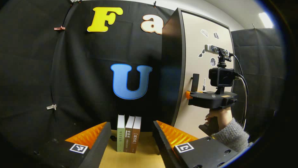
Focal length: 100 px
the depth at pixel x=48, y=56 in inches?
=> 17.4
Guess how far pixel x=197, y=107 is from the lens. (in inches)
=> 18.0
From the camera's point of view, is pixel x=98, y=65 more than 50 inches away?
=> No.
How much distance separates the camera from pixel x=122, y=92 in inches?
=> 30.6
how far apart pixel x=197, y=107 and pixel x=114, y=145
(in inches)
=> 22.7
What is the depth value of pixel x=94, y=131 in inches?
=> 4.4
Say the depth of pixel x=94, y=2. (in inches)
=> 21.3
